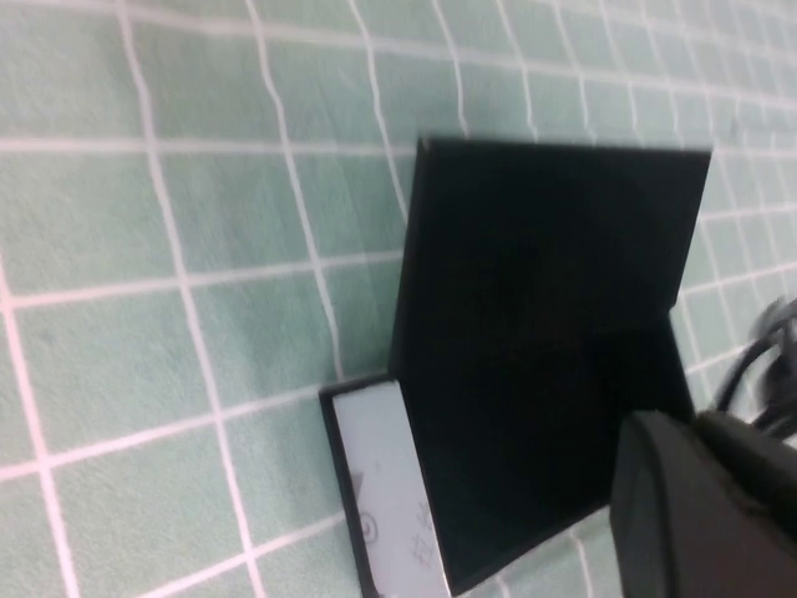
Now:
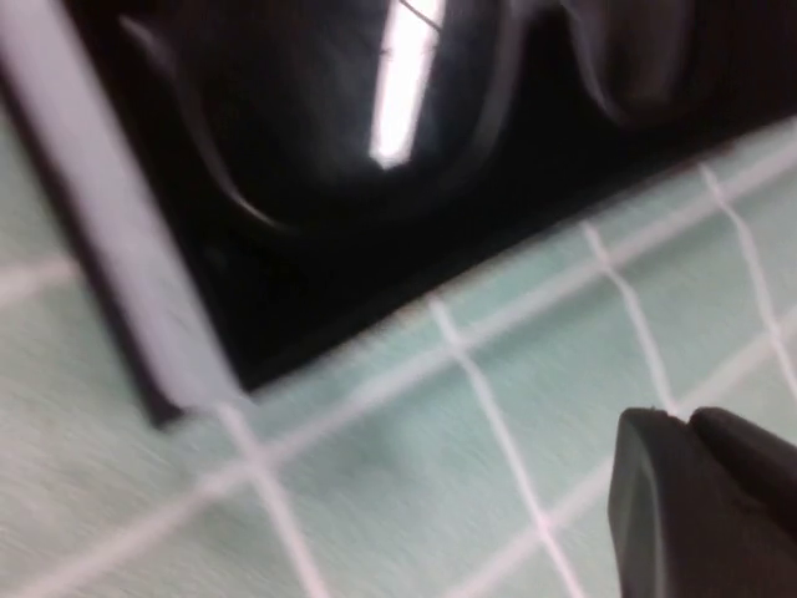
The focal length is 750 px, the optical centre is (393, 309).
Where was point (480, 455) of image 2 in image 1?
out of view
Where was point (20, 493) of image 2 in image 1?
out of view
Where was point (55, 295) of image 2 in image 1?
[333, 518]
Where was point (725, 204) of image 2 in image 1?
hidden
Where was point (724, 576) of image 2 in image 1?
on the gripper
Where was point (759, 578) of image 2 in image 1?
on the gripper
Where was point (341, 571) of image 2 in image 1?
out of view
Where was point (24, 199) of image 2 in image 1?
[325, 467]
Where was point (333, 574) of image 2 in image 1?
out of view
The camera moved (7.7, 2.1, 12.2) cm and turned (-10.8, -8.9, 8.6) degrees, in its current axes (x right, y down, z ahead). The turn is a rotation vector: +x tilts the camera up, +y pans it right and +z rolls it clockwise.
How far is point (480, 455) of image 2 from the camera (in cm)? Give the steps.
In image 1: out of view, so can't triangulate
Depth ≈ 14.9 cm
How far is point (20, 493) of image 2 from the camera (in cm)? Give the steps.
In image 1: out of view, so can't triangulate
Depth ≈ 11.0 cm
